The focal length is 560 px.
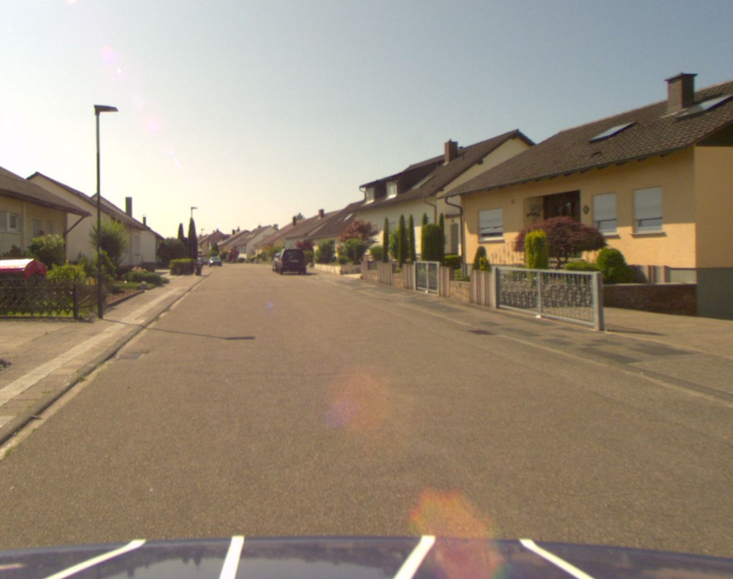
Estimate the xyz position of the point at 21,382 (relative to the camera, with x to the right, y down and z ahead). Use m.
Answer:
(-4.54, 1.26, 6.69)

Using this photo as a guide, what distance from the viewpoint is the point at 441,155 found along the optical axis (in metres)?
46.6

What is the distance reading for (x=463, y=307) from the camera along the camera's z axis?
53.4ft

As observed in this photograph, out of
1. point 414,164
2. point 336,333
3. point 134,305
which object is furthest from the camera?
point 414,164

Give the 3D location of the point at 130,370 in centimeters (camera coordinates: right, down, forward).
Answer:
(-349, 121, 779)

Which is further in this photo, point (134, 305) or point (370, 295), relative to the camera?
point (370, 295)

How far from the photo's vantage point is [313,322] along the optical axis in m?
12.9

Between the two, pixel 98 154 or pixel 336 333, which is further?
pixel 98 154

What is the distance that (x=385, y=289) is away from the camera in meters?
23.1

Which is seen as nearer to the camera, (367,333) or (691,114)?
(367,333)

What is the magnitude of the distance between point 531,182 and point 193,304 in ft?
41.5

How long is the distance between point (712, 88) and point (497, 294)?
44.7 feet

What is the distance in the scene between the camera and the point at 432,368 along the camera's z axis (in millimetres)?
8323

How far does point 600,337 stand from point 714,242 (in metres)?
7.99

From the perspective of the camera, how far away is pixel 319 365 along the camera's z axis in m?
8.16

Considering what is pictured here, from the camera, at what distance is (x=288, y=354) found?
29.6 feet

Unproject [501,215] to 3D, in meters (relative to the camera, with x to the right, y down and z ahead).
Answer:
(5.17, -3.09, 24.88)

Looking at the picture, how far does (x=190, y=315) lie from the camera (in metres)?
14.8

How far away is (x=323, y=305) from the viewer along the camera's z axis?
17.0m

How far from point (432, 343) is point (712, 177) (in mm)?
11013

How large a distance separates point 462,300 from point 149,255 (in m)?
48.0

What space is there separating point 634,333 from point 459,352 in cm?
398

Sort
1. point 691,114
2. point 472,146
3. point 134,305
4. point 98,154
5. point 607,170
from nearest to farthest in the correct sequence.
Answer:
1. point 98,154
2. point 134,305
3. point 607,170
4. point 691,114
5. point 472,146
